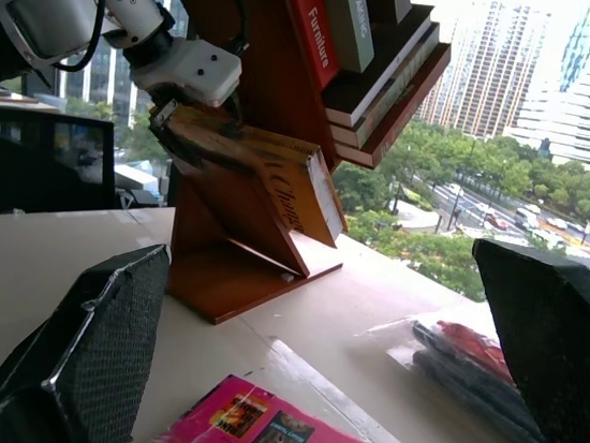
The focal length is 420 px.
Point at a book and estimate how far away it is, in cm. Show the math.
Location: (350, 93)
Endpoints: (330, 119), (418, 5)
Size in pixels = sqrt((418 - 330)^2 + (119 - 5)^2) = 144 px
Actual size: about 15.8 cm
Depth = focal length * actual size / size in pixels = 420 * 15.8 / 144 = 46.1 cm
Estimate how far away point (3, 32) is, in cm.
31.0
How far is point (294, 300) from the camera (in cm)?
53.5
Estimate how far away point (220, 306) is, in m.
0.482
